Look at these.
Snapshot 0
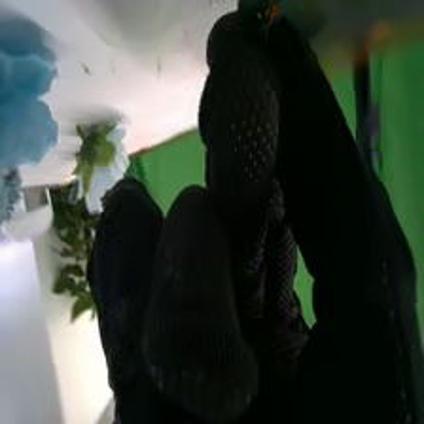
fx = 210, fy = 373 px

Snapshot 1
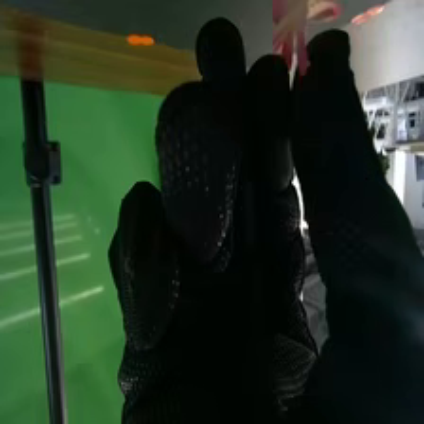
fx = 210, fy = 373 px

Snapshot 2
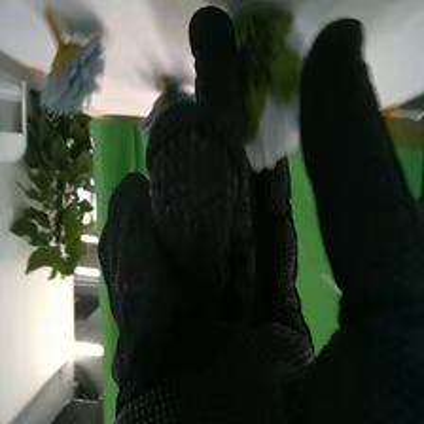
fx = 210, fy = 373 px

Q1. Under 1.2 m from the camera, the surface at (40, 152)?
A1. No.

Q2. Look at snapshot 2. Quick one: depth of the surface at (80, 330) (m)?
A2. 3.14 m.

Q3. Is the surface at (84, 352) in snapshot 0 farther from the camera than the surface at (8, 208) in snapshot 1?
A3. Yes.

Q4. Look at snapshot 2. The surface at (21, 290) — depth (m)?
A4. 2.22 m.

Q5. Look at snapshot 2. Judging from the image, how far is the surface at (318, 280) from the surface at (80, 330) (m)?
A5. 3.34 m.

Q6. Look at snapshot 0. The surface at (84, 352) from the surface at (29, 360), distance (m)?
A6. 0.54 m.

